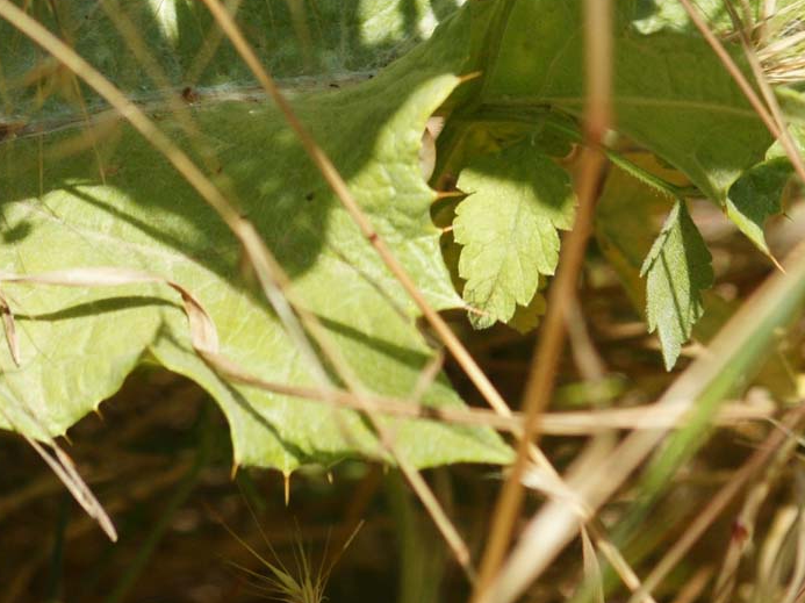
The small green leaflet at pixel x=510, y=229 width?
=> 1.5 cm
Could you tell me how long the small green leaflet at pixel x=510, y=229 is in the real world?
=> 2.7 cm
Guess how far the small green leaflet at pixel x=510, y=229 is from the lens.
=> 29.9 cm
